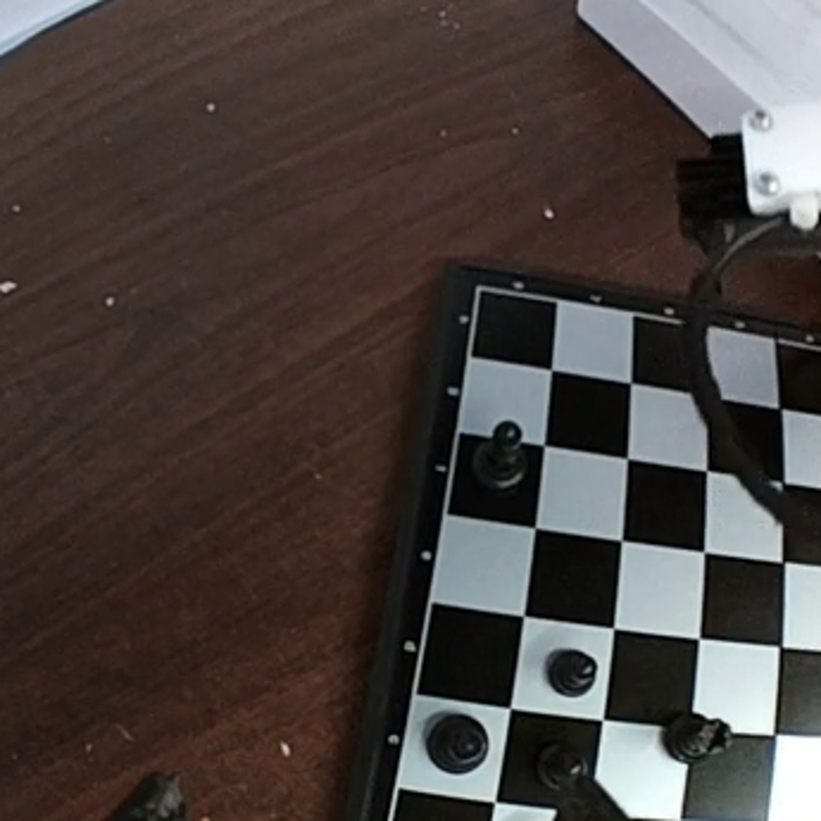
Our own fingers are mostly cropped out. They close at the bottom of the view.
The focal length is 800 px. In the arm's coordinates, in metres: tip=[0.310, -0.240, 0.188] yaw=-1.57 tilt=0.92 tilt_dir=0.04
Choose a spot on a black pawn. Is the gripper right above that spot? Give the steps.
Black pawn: pixel (500, 458)
Going straight down, the gripper lands at: (388, 802)
Gap right in the image ≈ 0.038 m
Gap up in the image ≈ 0.112 m
Image right, in the arm's axes = (cos(yaw), sin(yaw)) = (cos(-1.57), sin(-1.57)) = (0.001, -1.000)
Image up, in the arm's axes = (-sin(yaw), cos(yaw)) = (1.000, 0.001)
Move = gap right × image right + gap up × image up = 0.038 × (0.001, -1.000) + 0.112 × (1.000, 0.001) = (0.112, -0.038) m
Target = tip + move = (0.310, -0.240) + (0.112, -0.038) = (0.422, -0.278) m
Length of the move = √(0.112² + (-0.038)²) = 0.118 m
Lined up (within 0.02 m)? 0.118 ≥ 0.02, so no
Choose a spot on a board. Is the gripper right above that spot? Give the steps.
Board: pixel (634, 555)
Going straight down, the gripper lands at: (388, 802)
Gap right in the image ≈ 0.086 m
Gap up in the image ≈ 0.081 m
Image right, in the arm's axes = (cos(yaw), sin(yaw)) = (cos(-1.57), sin(-1.57)) = (0.001, -1.000)
Image up, in the arm's axes = (-sin(yaw), cos(yaw)) = (1.000, 0.001)
Move = gap right × image right + gap up × image up = 0.086 × (0.001, -1.000) + 0.081 × (1.000, 0.001) = (0.081, -0.086) m
Target = tip + move = (0.310, -0.240) + (0.081, -0.086) = (0.391, -0.326) m
Length of the move = √(0.081² + (-0.086)²) = 0.118 m
Lined up (within 0.02 m)? 0.118 ≥ 0.02, so no
